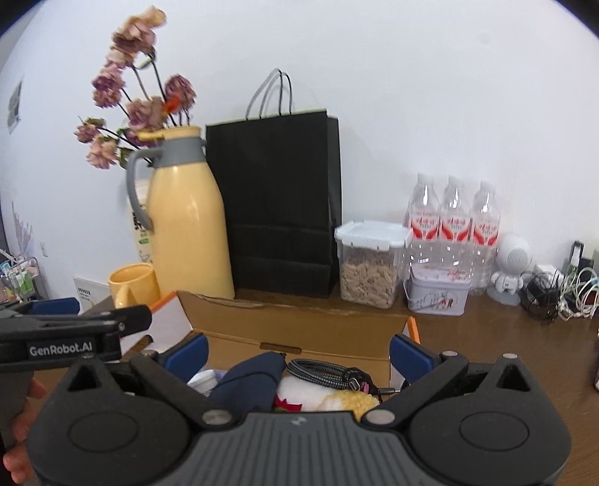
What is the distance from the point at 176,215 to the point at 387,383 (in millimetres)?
370

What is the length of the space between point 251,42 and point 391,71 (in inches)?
12.31

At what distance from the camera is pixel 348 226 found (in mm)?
484

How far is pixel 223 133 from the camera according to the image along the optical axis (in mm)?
467

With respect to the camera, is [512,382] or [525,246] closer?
[512,382]

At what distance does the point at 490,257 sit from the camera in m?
0.439

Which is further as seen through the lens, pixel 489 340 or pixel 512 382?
pixel 489 340

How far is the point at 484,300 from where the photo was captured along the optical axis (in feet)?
1.508

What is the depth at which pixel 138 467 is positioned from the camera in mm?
35

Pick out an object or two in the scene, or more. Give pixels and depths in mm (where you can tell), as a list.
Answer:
- dark blue cloth [254, 381]: 215 mm
- braided cable [330, 374]

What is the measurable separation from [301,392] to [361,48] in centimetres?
58.7

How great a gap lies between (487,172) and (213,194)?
509 millimetres

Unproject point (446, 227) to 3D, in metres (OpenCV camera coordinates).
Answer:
(0.267, -0.077, 0.453)

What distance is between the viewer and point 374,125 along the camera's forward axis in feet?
1.543

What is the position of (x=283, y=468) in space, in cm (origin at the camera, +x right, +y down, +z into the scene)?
(-0.3, 3.6, 4.1)

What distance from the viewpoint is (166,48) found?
0.505 metres

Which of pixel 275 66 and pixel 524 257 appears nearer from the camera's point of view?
pixel 524 257

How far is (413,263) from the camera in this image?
477 mm
